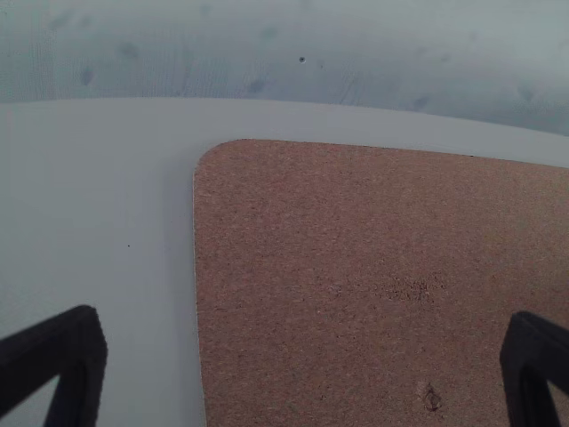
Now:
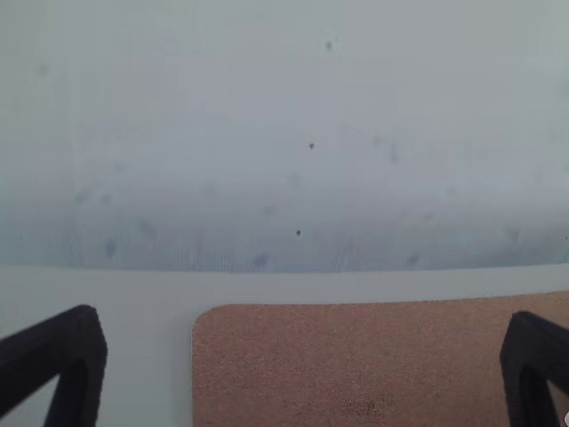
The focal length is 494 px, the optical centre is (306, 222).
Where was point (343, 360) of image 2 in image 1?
[387, 222]
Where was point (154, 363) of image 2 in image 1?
[143, 222]
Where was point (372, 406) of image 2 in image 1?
[423, 287]
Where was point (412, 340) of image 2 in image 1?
[462, 203]
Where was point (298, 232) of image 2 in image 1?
[301, 59]
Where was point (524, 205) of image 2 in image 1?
[543, 68]
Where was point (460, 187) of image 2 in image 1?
[482, 35]
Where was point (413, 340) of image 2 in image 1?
[463, 203]
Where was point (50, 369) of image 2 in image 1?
on the gripper
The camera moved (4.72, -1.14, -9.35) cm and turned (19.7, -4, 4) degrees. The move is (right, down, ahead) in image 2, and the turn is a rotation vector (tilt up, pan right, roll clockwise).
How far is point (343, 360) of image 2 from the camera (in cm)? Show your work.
In image 1: (387, 222)
Lens distortion: too large to triangulate
Depth by eye ≈ 38.7 cm
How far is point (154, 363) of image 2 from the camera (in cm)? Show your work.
In image 1: (143, 222)
Lens distortion: too large to triangulate
Depth by eye ≈ 35.8 cm
